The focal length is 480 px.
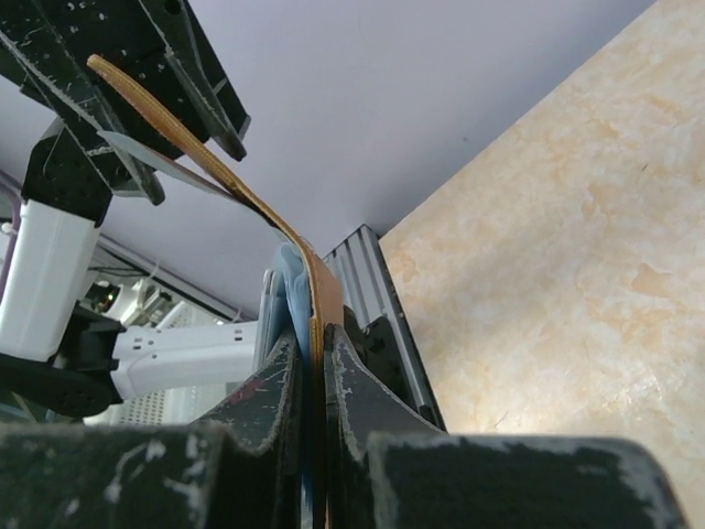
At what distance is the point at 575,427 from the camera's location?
42.3 centimetres

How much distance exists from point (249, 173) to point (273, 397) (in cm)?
67.7

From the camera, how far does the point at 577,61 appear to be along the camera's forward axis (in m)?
0.70

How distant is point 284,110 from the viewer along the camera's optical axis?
675mm

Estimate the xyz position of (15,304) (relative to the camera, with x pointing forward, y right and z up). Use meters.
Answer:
(0.389, -0.287, -0.034)

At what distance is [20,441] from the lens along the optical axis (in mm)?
32

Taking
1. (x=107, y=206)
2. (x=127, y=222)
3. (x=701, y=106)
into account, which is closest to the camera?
(x=107, y=206)

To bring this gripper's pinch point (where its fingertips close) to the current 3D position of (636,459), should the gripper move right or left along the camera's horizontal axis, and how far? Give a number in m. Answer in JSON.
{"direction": "right", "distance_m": 0.030}

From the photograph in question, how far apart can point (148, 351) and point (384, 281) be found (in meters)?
0.35

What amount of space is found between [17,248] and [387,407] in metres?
0.40

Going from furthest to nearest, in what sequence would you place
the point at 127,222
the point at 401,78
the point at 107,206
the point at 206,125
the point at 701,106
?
the point at 127,222
the point at 401,78
the point at 701,106
the point at 107,206
the point at 206,125

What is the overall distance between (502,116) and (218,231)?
482 millimetres

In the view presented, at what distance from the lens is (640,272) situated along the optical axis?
1.486 ft

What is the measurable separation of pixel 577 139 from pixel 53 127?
1.814 ft

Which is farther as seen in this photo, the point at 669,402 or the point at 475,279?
the point at 475,279

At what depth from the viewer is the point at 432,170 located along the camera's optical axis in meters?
0.78

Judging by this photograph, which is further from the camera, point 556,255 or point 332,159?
point 332,159

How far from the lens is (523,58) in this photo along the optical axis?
26.91 inches

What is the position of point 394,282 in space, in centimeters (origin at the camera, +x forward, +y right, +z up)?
(69.3, 6.0, -2.6)

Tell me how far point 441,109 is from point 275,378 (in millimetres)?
683

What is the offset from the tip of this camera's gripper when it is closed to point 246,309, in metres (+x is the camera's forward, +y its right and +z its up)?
(0.739, -0.190, -0.062)

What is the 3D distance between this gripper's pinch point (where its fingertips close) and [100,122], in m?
0.16

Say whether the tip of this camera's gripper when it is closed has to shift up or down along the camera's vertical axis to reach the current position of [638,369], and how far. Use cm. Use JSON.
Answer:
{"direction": "down", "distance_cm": 6.8}

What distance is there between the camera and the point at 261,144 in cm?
70.2

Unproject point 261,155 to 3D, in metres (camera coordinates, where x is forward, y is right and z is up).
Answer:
(0.712, -0.138, 0.163)

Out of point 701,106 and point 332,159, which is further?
point 332,159

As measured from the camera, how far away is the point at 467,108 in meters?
0.72
